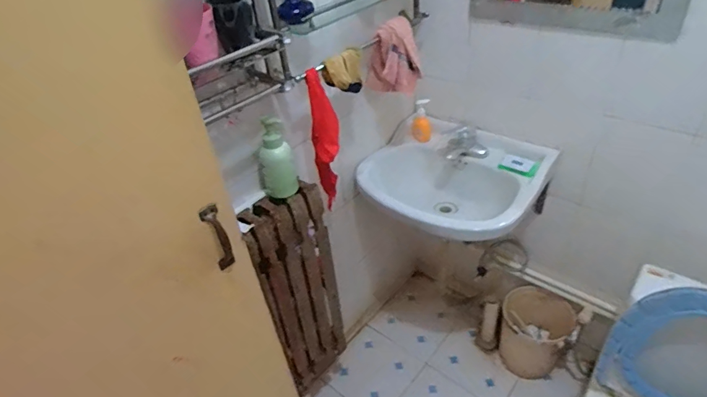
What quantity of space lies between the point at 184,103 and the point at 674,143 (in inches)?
47.36

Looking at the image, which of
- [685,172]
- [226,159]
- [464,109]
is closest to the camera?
[226,159]

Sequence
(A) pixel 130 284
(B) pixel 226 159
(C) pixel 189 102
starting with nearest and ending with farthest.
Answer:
1. (C) pixel 189 102
2. (A) pixel 130 284
3. (B) pixel 226 159

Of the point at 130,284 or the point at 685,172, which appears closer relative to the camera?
the point at 130,284

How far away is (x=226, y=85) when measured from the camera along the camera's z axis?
0.90 m

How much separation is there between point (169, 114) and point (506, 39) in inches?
37.39

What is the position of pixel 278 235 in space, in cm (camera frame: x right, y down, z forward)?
(-17.9, 9.0, 105.0)

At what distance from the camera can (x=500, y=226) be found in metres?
1.12

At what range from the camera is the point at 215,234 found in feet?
2.48

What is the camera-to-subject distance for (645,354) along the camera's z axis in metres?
1.03

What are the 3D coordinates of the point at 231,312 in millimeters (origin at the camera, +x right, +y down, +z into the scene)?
(-232, 216, 827)

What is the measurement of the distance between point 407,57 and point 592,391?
1.01 m

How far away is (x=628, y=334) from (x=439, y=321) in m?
0.86

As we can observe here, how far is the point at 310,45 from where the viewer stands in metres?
1.19

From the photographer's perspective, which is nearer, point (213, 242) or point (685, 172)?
point (213, 242)

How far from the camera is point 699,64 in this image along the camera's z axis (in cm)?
101.2

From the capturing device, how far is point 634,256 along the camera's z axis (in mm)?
1307

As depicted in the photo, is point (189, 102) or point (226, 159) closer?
point (189, 102)

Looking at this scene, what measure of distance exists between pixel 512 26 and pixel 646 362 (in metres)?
0.90

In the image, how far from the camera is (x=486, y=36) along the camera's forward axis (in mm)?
1243

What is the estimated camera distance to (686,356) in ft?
3.19

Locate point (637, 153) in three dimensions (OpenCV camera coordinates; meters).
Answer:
(0.782, -0.125, 1.202)

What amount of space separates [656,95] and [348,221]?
92.7 cm
